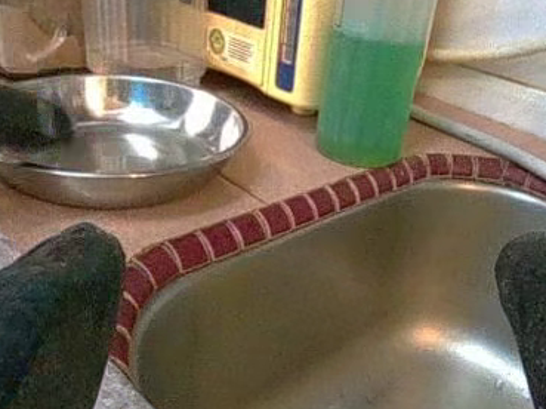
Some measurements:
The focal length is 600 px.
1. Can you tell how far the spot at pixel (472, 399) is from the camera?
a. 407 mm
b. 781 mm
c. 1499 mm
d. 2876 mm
a. 407 mm
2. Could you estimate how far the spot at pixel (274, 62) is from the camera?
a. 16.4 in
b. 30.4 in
a. 16.4 in
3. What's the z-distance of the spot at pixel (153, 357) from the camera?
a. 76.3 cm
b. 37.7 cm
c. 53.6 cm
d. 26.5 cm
d. 26.5 cm
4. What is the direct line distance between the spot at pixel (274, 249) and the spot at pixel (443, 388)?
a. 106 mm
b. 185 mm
b. 185 mm
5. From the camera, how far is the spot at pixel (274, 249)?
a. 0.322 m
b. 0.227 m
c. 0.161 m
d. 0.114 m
a. 0.322 m
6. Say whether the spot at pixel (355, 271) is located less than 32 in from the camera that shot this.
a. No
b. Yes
b. Yes
